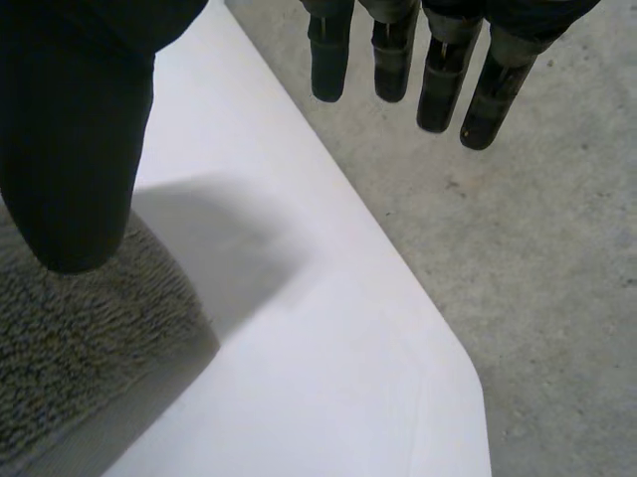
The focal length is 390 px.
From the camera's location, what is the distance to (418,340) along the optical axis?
402 millimetres

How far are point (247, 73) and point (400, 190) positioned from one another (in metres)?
0.239

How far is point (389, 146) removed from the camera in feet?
1.649

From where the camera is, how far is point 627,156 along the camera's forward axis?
42.4 centimetres

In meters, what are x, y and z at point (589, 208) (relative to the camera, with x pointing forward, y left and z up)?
(0.448, -0.317, 0.031)

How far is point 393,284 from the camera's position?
17.12 inches

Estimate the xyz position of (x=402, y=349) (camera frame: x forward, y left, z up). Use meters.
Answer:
(0.354, -0.079, -0.103)

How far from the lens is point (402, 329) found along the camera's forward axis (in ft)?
1.250

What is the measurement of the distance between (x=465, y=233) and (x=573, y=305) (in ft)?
0.518

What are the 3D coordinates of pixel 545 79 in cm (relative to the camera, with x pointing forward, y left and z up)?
(42.9, -25.5, 17.3)

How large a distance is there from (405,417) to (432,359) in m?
0.127

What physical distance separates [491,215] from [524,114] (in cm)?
12.2

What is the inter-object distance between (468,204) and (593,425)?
34.0cm

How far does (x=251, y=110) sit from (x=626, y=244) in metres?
0.451

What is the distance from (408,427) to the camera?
28.7 centimetres

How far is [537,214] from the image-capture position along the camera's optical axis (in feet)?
1.533

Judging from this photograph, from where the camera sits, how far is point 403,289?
1.490 ft

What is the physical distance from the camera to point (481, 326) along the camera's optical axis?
0.525 meters
